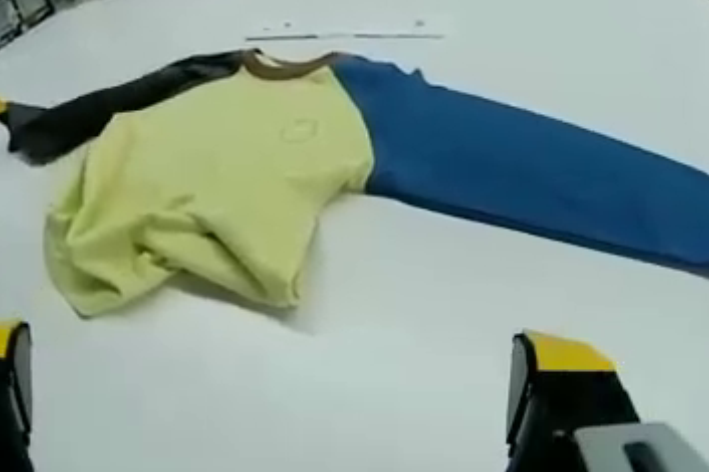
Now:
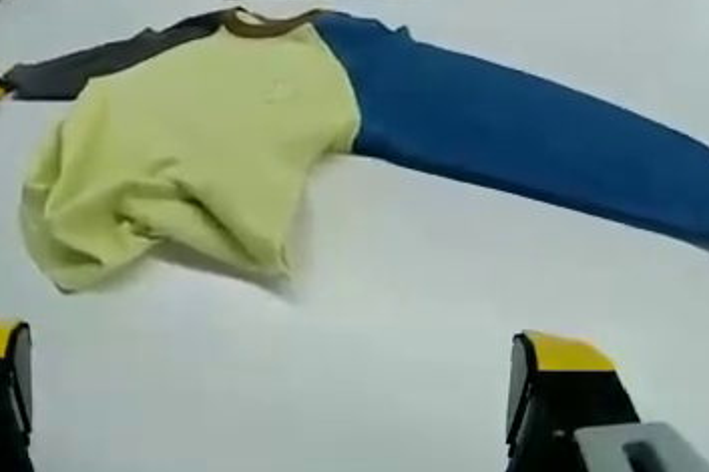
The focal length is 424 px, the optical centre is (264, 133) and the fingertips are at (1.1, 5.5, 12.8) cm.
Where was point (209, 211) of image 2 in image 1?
[225, 245]
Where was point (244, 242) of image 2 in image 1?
[257, 275]
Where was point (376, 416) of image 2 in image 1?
[379, 441]
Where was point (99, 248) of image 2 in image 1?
[117, 276]
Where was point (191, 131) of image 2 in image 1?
[211, 168]
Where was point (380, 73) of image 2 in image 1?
[395, 115]
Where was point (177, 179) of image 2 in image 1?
[195, 214]
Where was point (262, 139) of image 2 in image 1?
[277, 177]
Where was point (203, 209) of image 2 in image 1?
[219, 243]
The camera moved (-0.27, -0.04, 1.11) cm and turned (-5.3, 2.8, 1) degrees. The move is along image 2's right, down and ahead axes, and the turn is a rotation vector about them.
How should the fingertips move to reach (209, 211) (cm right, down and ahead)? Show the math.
In image 1: (225, 245)
Lens distortion: small
With the camera's turn undone = (225, 245) rotated by (5.3, -2.8, -1) degrees = (207, 205)
Shift in y = 205 - 211 = -6 px, too small to triangulate
Estimated depth: about 23.7 cm
Right of the camera = (x - centre x) * depth / focal length = (209 - 264) * 23.7 / 424 = -3.1 cm
Down from the camera = (y - centre y) * depth / focal length = (211 - 133) * 23.7 / 424 = 4.4 cm
From the fingertips = (right, down, depth) - fingertips = (-3.1, 4.4, 23.7) - (1.1, 5.5, 12.8) = (-4.2, -1.1, 10.9) cm
If I closed now, would that point be between the fingertips? no
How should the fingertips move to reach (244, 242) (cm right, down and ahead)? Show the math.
In image 1: (257, 275)
Lens distortion: small
With the camera's turn undone = (257, 275) rotated by (5.3, -2.8, -1) degrees = (239, 233)
Shift in y = 233 - 242 = -9 px, too small to triangulate
Estimated depth: about 21.0 cm
Right of the camera = (x - centre x) * depth / focal length = (244 - 264) * 21.0 / 424 = -1.0 cm
Down from the camera = (y - centre y) * depth / focal length = (242 - 133) * 21.0 / 424 = 5.4 cm
From the fingertips = (right, down, depth) - fingertips = (-1.0, 5.4, 21.0) - (1.1, 5.5, 12.8) = (-2.1, -0.1, 8.2) cm
If I closed now, would that point be between the fingertips? no
